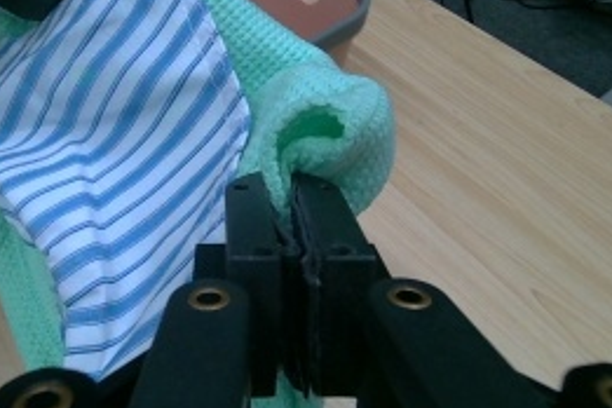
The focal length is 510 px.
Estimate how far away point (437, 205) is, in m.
0.33
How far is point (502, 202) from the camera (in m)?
0.33
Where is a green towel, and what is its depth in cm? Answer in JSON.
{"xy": [322, 109], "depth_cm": 11.6}
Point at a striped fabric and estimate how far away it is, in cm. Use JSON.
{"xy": [97, 132], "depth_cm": 15.2}
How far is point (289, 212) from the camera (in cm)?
10.4
